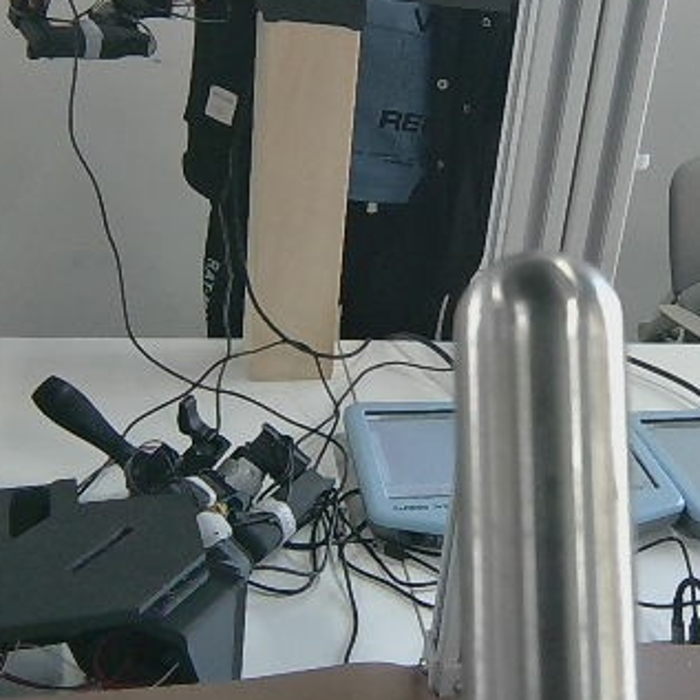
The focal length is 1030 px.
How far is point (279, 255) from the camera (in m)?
1.108
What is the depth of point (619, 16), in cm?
46.2
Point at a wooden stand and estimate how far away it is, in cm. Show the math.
Pixel: (305, 76)
Opposite edges: (284, 378), (309, 24)
Span in the image = √((309 − 284)² + (378 − 24)²) = 355 px
Physical span ≈ 39.0 cm
Depth = focal length × physical span ÷ span in the image = 1030 × 39.0 ÷ 355 = 113.2 cm
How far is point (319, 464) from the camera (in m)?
1.004
